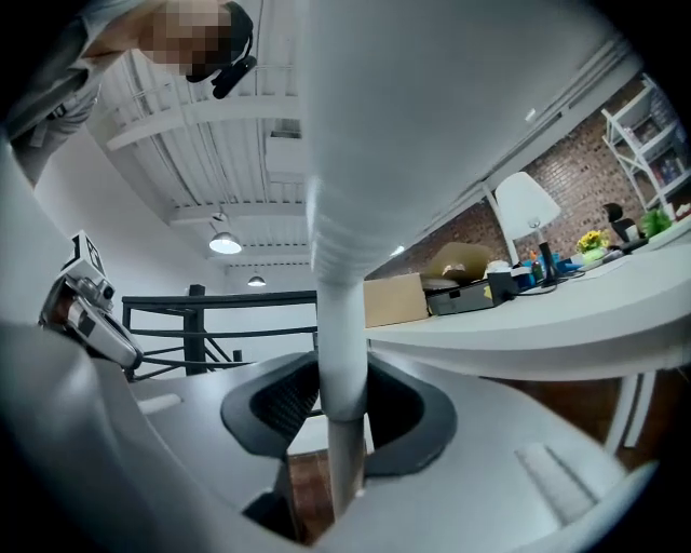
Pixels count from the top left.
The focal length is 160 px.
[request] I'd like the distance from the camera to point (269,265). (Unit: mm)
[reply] 6109mm
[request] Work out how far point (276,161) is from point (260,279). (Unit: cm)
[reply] 383.4cm
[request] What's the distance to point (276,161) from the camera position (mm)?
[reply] 1751mm
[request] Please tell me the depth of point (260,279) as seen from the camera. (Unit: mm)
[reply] 4794mm
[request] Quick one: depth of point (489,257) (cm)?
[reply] 37.2cm
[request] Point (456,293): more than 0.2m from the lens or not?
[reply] Yes
